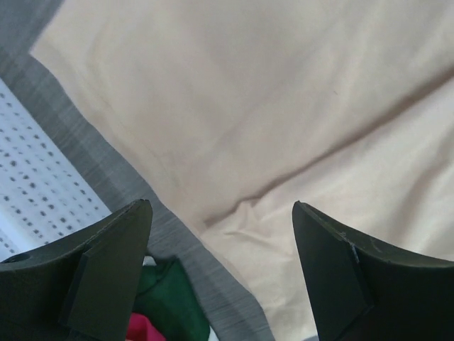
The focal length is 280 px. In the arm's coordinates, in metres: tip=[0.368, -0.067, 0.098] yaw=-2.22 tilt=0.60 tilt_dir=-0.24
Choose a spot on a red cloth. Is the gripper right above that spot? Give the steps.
Red cloth: pixel (140, 330)
Where the gripper would land: (249, 161)
Offset right in the picture ≈ -0.088 m
Offset up in the picture ≈ -0.156 m
Picture right, in the arm's axes = (cos(yaw), sin(yaw)) = (cos(-2.22), sin(-2.22)) = (-0.605, -0.797)
Picture up, in the arm's axes = (-sin(yaw), cos(yaw)) = (0.797, -0.605)
Move = offset right × picture right + offset up × picture up = -0.088 × (-0.605, -0.797) + (-0.156) × (0.797, -0.605) = (-0.071, 0.165) m
Goal = tip + move = (0.368, -0.067) + (-0.071, 0.165) = (0.297, 0.098) m
Length of the move = √((-0.071)² + 0.165²) = 0.180 m
Lined up (within 0.02 m)? 0.180 ≥ 0.02, so no
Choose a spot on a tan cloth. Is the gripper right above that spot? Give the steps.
Tan cloth: pixel (251, 106)
Where the gripper would land: (249, 161)
Offset right in the picture ≈ 0.001 m
Offset up in the picture ≈ 0.043 m
Picture right, in the arm's axes = (cos(yaw), sin(yaw)) = (cos(-2.22), sin(-2.22)) = (-0.605, -0.797)
Picture up, in the arm's axes = (-sin(yaw), cos(yaw)) = (0.797, -0.605)
Move = offset right × picture right + offset up × picture up = 0.001 × (-0.605, -0.797) + 0.043 × (0.797, -0.605) = (0.034, -0.027) m
Goal = tip + move = (0.368, -0.067) + (0.034, -0.027) = (0.402, -0.094) m
Length of the move = √(0.034² + (-0.027)²) = 0.043 m
Lined up (within 0.02 m)? 0.043 ≥ 0.02, so no
